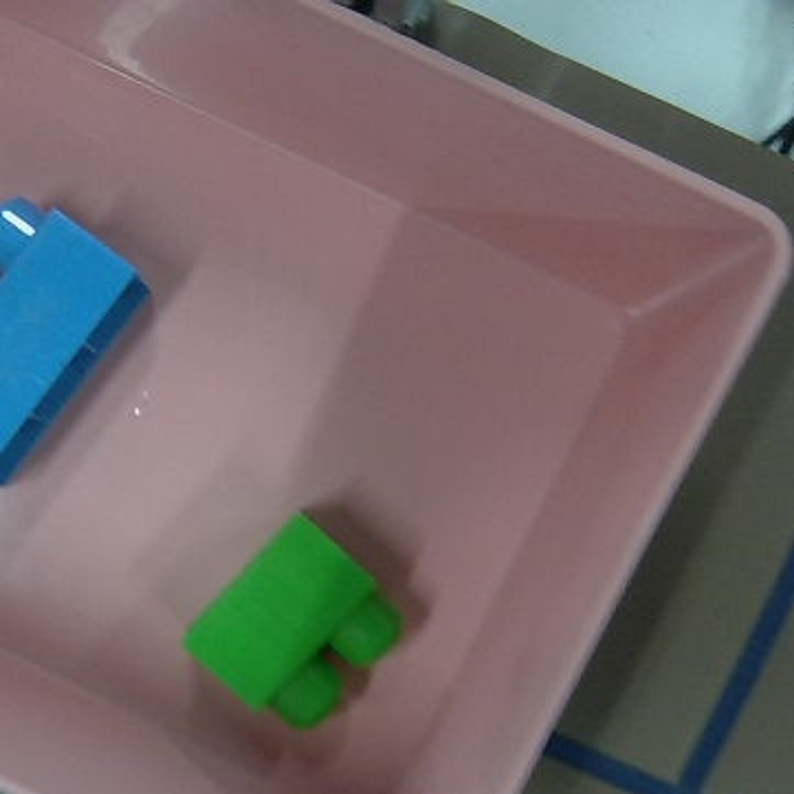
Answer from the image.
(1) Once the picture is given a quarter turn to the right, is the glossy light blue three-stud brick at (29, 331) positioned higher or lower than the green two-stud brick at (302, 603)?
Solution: higher
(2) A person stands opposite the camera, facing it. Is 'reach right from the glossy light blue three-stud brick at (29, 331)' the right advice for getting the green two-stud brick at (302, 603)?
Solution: no
